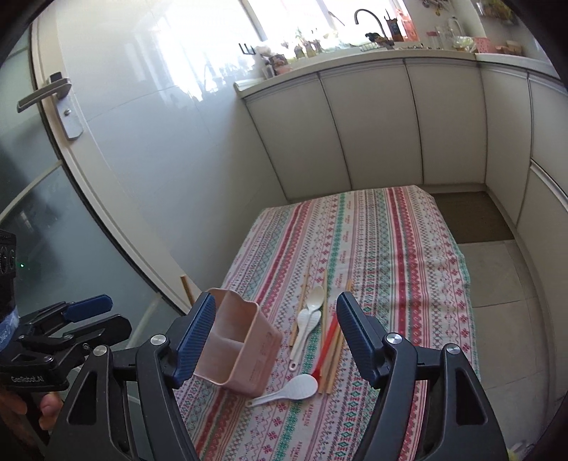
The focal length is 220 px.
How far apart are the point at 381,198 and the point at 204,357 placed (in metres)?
0.608

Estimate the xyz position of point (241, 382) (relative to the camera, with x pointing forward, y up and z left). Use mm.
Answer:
(274, -215, 54)

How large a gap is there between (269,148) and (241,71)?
48.9cm

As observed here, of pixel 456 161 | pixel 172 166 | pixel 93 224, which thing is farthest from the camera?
pixel 456 161

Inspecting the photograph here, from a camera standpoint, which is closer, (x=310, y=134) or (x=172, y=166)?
(x=172, y=166)

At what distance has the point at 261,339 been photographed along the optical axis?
333 millimetres

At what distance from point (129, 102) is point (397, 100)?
101.6cm

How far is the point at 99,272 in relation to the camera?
313mm

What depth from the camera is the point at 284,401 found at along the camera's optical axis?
0.293 meters

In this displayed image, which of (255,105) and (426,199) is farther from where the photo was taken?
(255,105)

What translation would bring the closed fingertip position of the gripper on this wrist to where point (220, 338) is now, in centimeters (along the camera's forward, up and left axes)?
(17.9, -11.9, 8.9)

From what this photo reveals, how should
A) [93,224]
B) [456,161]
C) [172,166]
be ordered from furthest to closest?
[456,161] > [172,166] > [93,224]

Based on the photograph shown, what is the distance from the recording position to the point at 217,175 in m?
0.788

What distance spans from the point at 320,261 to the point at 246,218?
51.2 cm

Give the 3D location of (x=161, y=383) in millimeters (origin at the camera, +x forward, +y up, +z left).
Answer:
(53, -48, 39)

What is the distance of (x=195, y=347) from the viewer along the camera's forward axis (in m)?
0.083

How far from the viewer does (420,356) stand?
6.5cm

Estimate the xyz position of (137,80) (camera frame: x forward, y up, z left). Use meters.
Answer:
(0.433, 0.496, 0.437)

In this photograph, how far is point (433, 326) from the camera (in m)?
0.285

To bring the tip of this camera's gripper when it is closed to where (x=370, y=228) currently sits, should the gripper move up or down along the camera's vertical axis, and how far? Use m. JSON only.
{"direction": "up", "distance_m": 0.065}

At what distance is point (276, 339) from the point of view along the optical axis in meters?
0.380

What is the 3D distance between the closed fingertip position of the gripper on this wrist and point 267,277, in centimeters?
41.5

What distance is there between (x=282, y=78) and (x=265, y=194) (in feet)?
1.949

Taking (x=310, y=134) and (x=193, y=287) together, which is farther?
(x=310, y=134)

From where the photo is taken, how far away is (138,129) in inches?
18.84

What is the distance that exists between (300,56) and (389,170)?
3.309 feet

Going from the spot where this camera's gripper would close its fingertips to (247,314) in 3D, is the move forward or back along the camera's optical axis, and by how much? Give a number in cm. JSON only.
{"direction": "forward", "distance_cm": 24.6}
